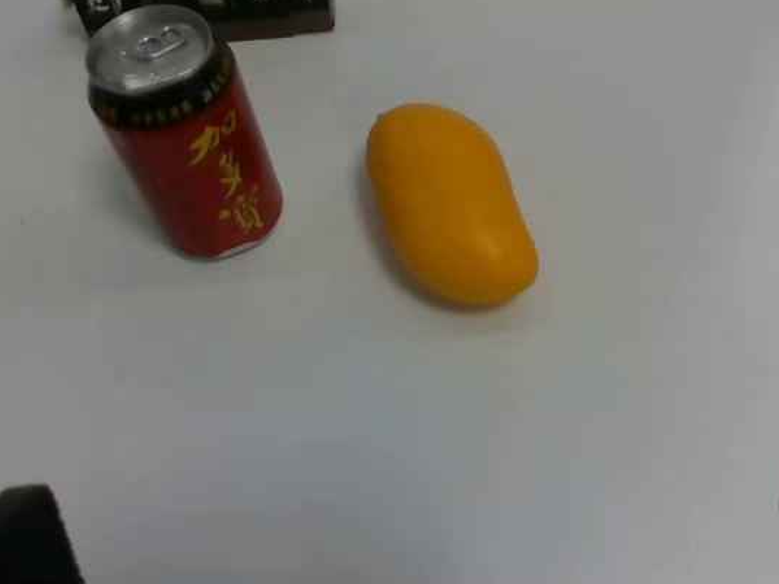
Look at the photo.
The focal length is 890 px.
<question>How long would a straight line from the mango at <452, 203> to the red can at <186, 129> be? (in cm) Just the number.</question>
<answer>11.9</answer>
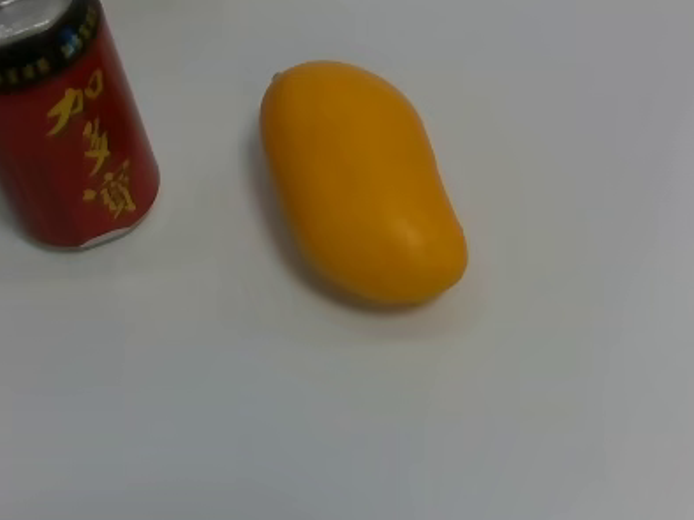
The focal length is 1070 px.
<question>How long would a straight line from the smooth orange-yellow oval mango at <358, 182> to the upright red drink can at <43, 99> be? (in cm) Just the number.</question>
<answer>11.6</answer>
